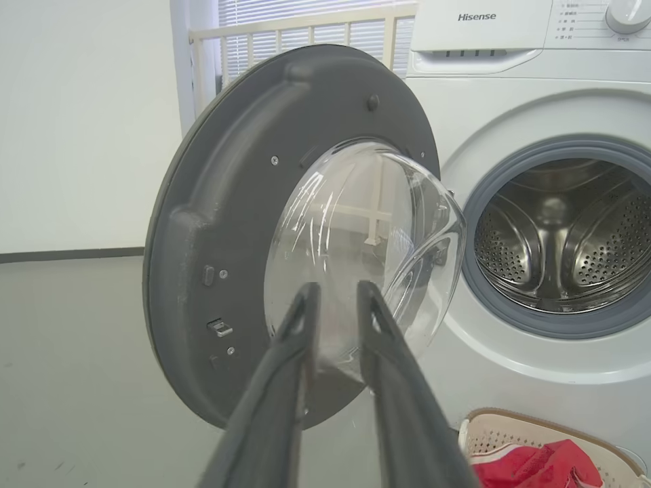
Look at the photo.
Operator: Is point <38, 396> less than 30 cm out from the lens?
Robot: No
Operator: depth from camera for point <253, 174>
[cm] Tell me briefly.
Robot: Point <253, 174> appears at a camera distance of 26.1 cm.
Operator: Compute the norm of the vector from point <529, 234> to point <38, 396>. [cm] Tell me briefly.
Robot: The direct distance between point <529, 234> and point <38, 396> works out to 124.0 cm.
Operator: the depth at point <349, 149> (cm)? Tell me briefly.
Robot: The distance between the lens and point <349, 149> is 31.0 cm.
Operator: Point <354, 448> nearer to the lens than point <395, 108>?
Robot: No
